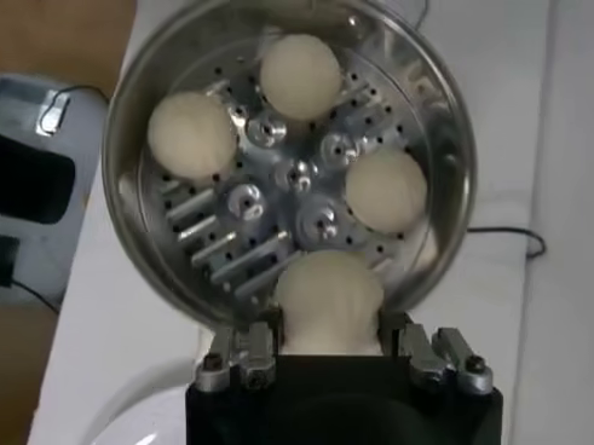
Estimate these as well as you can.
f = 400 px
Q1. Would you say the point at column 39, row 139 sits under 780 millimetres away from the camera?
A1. no

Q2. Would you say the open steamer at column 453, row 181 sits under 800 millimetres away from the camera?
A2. yes

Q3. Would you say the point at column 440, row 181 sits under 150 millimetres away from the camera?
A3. no

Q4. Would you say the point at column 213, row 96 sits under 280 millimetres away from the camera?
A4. no

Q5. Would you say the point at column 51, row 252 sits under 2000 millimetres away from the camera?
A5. yes

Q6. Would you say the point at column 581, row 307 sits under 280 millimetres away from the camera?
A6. no

